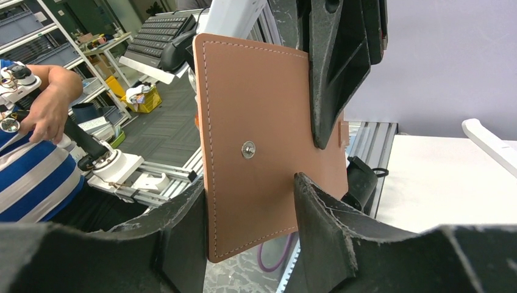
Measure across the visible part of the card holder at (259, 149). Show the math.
True size ~ 10.1 cm
Edges: (265, 43), (279, 235)
Size in pixels = sqrt((279 - 265)**2 + (235 - 43)**2) = 193 px
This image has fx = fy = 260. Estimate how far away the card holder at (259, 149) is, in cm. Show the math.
Distance = focal length * true size / size in pixels = 260 * 10.1 / 193 = 13.6 cm
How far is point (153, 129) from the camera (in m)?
3.02
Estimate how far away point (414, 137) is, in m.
0.63
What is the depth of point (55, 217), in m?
0.80
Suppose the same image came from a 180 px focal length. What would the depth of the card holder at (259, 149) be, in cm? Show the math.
Distance = focal length * true size / size in pixels = 180 * 10.1 / 193 = 9.4 cm
